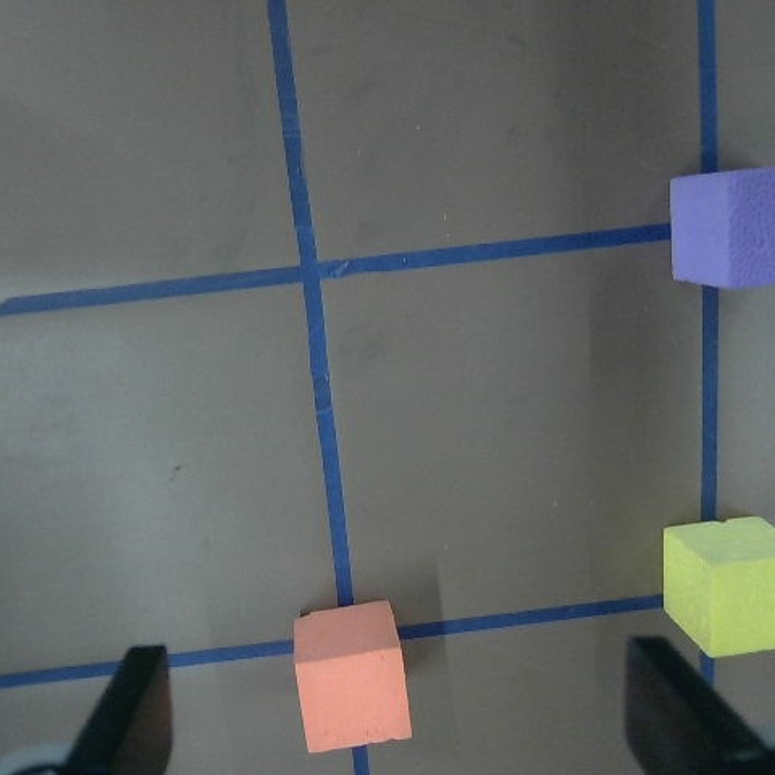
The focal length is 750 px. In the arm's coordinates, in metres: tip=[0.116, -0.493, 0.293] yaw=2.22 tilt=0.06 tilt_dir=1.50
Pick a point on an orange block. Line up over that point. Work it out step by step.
Orange block: at (351, 670)
Where the gripper would land: (335, 409)
Offset right in the picture ≈ 0.003 m
Offset up in the picture ≈ -0.142 m
Picture right, in the arm's axes = (cos(yaw), sin(yaw)) = (cos(2.22), sin(2.22)) = (-0.605, 0.797)
Picture up, in the arm's axes = (-sin(yaw), cos(yaw)) = (-0.797, -0.605)
Move = offset right · picture right + offset up · picture up = 0.003 · (-0.605, 0.797) + (-0.142) · (-0.797, -0.605) = (0.111, 0.088) m
Target = tip + move = (0.116, -0.493) + (0.111, 0.088) = (0.227, -0.405) m
Distance to move = √(0.111² + 0.088²) = 0.142 m
Lined up to begin with (within 0.02 m)? 0.142 ≥ 0.02, so no
